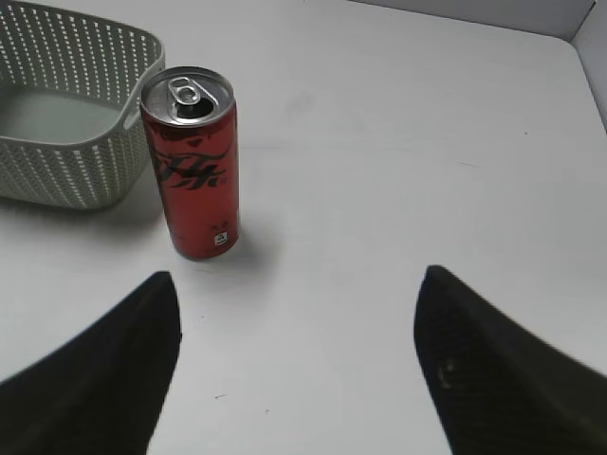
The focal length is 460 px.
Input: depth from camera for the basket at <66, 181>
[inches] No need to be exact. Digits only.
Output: 13
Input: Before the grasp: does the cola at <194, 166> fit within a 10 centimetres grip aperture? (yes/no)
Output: Yes.
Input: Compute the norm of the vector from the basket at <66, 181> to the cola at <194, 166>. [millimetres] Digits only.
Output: 117
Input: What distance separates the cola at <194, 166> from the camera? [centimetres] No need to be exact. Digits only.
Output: 28
